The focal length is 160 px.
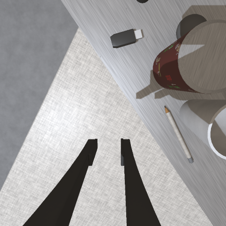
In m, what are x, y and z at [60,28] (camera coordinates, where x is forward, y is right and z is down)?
(0.913, -0.284, -0.459)

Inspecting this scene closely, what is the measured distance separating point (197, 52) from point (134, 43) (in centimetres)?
13.5

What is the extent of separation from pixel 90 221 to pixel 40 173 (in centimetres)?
13.4

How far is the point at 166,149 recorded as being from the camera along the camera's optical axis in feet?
0.946

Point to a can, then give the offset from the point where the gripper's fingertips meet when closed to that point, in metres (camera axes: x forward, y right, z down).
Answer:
(204, 59), offset (-0.006, 0.085, -0.075)

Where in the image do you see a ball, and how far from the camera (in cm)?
[189,24], 21.5 cm

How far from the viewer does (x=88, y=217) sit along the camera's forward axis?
0.320m

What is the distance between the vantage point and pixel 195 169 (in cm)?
29.3

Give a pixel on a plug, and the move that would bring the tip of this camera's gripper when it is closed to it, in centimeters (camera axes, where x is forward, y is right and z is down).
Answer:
(125, 38), offset (9.6, 2.3, -13.9)

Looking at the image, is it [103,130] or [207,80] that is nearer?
[207,80]

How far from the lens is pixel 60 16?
2.959 feet

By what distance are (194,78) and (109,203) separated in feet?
0.902

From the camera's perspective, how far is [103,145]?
0.293 metres

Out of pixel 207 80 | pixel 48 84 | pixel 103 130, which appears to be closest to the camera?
pixel 207 80

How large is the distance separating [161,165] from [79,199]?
0.165 m

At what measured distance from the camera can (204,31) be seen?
140 millimetres

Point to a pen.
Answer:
(178, 135)

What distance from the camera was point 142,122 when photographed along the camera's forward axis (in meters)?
0.284

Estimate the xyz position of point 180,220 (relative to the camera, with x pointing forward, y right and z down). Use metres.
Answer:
(0.316, 0.132, 0.209)

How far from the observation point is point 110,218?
0.319m
